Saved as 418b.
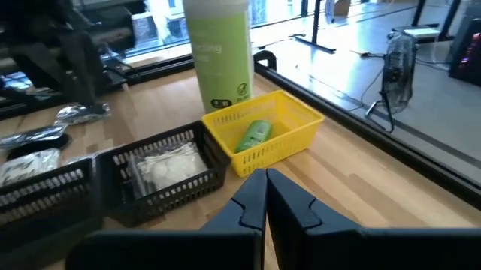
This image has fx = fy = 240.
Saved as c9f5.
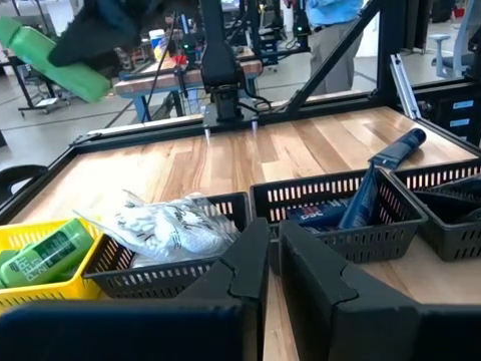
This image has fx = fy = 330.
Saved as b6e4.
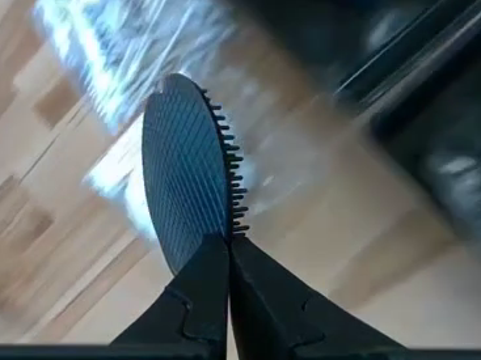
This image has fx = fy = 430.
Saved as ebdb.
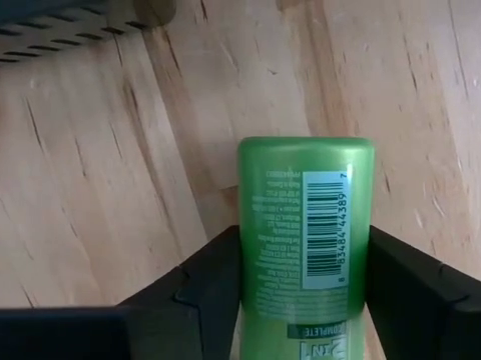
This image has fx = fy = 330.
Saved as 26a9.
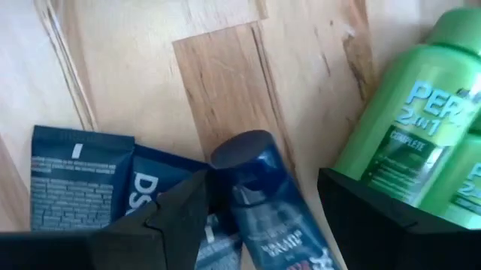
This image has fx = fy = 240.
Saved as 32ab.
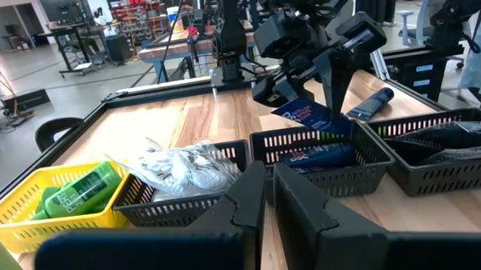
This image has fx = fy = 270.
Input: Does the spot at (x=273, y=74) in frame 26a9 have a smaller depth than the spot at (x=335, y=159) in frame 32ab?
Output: Yes
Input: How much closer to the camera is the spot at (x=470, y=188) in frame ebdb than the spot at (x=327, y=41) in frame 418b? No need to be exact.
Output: 328 cm
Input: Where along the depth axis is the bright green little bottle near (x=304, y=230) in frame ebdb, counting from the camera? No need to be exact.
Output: Approx. 8 cm
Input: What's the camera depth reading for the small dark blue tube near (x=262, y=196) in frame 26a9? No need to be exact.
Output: Approx. 10 cm
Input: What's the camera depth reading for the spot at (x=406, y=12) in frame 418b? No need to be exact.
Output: Approx. 428 cm
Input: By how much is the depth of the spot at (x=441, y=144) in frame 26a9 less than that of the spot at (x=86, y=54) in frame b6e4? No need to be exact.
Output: 15 cm
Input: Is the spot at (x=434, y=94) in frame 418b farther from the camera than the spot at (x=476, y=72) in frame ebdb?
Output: Yes
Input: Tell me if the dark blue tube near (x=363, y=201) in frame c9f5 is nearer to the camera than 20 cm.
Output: No
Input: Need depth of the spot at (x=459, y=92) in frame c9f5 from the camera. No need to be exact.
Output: Approx. 71 cm
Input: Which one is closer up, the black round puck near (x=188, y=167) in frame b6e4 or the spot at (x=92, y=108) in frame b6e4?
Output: The black round puck near (x=188, y=167) in frame b6e4
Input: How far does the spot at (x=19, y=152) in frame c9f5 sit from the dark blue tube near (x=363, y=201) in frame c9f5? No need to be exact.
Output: Approx. 372 cm
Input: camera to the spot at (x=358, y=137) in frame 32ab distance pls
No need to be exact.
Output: Approx. 36 cm
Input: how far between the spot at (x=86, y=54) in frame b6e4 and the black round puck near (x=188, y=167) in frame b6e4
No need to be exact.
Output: Approx. 16 cm
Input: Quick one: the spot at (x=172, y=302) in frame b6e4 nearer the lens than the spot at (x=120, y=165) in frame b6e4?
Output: Yes
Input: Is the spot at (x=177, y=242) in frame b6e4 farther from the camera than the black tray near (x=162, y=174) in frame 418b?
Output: No
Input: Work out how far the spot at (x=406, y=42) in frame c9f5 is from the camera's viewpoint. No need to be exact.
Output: Approx. 69 cm
